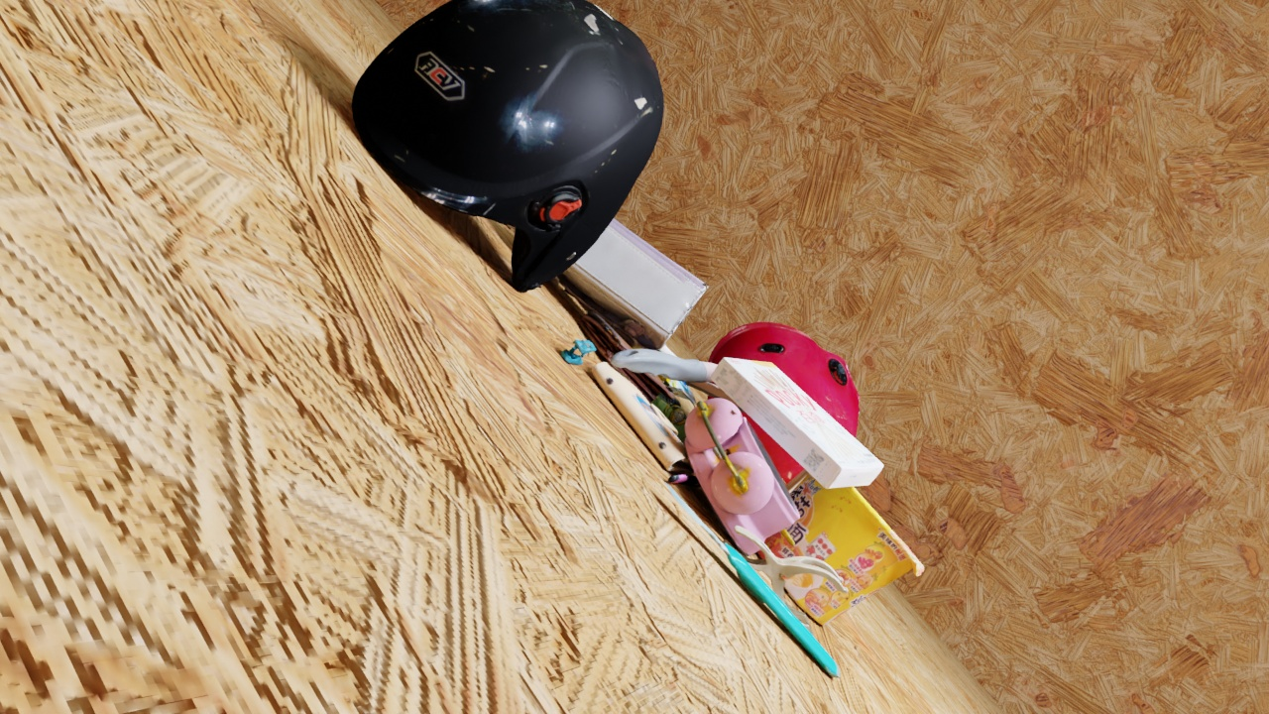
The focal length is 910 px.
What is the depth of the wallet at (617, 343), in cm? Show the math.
Edge pixels: (584, 314), (667, 397)
Physical size ~ 13.1 cm
Size in the image = sqrt((667 - 584)**2 + (397 - 314)**2) = 117 px
Distance from the camera = focal length * physical size / size in the image = 910 * 13.1 / 117 = 101.9 cm
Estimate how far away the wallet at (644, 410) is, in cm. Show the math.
Edge pixels: (600, 362), (685, 467)
Physical size ~ 12.2 cm
Size in the image = sqrt((685 - 600)**2 + (467 - 362)**2) = 135 px
Distance from the camera = focal length * physical size / size in the image = 910 * 12.2 / 135 = 82.2 cm
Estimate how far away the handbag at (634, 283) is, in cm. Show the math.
Edge pixels: (592, 244), (682, 321)
Physical size ~ 13.7 cm
Size in the image = sqrt((682 - 592)**2 + (321 - 244)**2) = 118 px
Distance from the camera = focal length * physical size / size in the image = 910 * 13.7 / 118 = 105.7 cm
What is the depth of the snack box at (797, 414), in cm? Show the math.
Edge pixels: (726, 356), (863, 485)
Physical size ~ 17.2 cm
Size in the image = sqrt((863 - 726)**2 + (485 - 356)**2) = 188 px
Distance from the camera = focal length * physical size / size in the image = 910 * 17.2 / 188 = 83.3 cm
